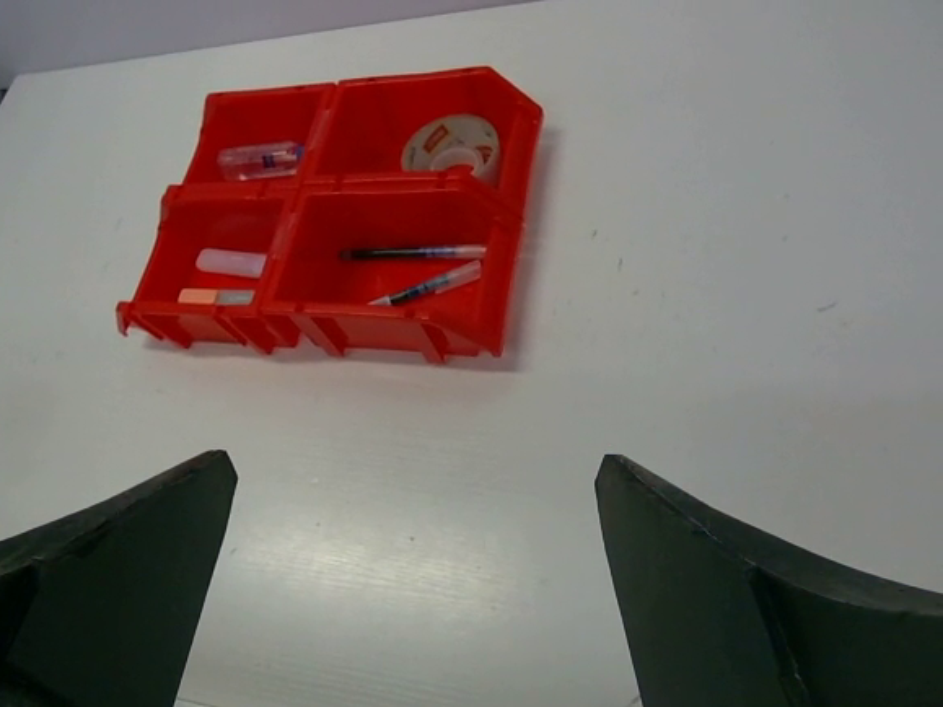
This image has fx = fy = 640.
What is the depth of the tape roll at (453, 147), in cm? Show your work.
Actual size ≈ 8.0 cm
Edges: (408, 140), (499, 148)
Size in the image = √((499 - 408)² + (148 - 140)²) = 91 px
Depth = focal length · actual size / size in the image = 640 · 8.0 / 91 = 56.3 cm
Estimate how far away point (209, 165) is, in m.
0.647
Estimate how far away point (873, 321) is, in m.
0.438
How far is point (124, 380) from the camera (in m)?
0.598
